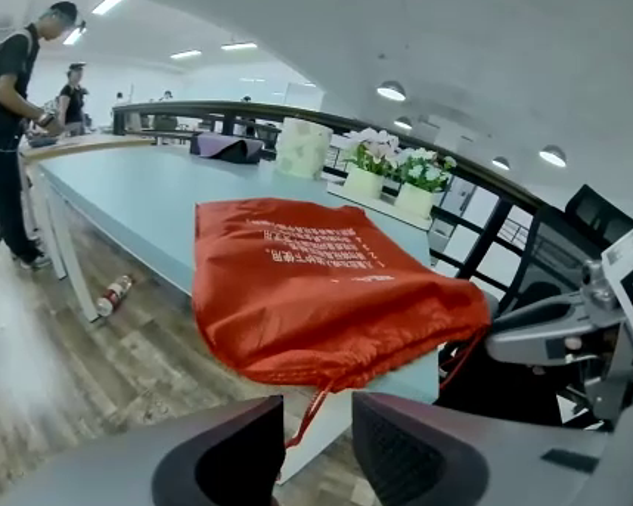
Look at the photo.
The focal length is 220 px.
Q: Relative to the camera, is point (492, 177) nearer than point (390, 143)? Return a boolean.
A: false
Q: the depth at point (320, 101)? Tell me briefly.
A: 476 cm, roughly.
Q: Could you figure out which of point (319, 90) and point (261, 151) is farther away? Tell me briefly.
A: Point (319, 90) is more distant.
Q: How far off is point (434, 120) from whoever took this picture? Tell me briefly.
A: Approximately 487 cm.
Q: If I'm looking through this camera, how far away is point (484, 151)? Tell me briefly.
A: 477 cm or so.
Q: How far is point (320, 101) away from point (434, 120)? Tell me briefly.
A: Best guess: 278 cm.
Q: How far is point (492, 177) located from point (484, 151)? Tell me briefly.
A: roughly 592 cm
